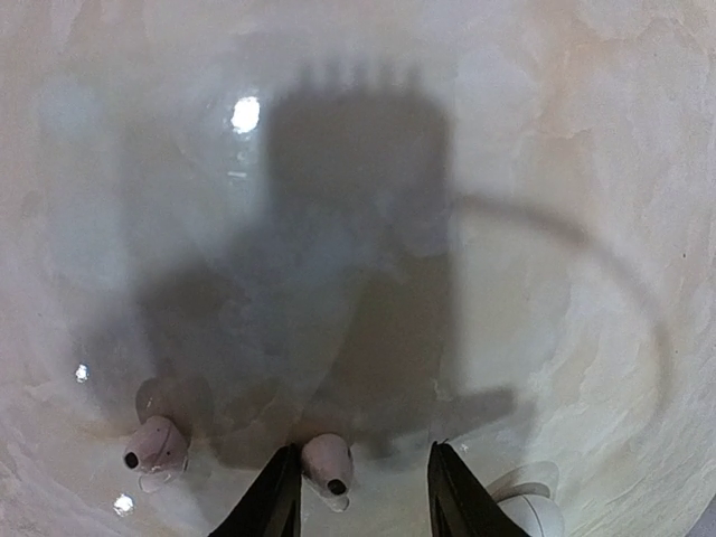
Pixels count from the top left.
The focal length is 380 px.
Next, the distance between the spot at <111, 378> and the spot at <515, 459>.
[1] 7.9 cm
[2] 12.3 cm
2
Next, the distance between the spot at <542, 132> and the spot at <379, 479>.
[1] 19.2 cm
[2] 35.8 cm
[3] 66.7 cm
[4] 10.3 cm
4
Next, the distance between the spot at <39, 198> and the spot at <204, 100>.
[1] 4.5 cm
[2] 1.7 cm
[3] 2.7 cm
1
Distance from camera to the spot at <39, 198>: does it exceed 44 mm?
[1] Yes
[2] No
1
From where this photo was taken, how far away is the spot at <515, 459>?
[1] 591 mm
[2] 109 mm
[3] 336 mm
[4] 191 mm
2
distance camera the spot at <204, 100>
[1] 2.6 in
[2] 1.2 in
1
